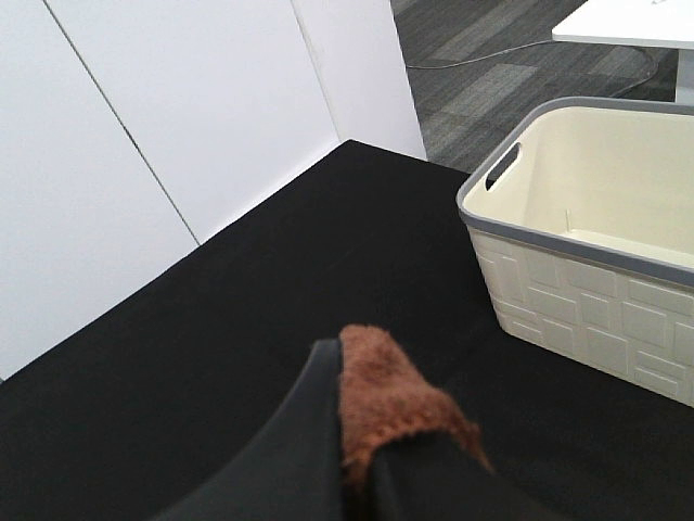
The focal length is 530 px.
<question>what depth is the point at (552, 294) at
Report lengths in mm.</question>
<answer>465 mm.</answer>
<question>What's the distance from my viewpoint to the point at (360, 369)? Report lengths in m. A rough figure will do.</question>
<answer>0.10 m.</answer>
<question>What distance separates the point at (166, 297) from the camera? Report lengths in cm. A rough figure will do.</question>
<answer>78 cm.</answer>
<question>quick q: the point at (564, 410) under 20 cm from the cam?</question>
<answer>No.</answer>
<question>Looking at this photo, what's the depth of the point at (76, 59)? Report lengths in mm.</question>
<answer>636 mm.</answer>
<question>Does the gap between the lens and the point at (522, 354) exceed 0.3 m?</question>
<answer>Yes.</answer>
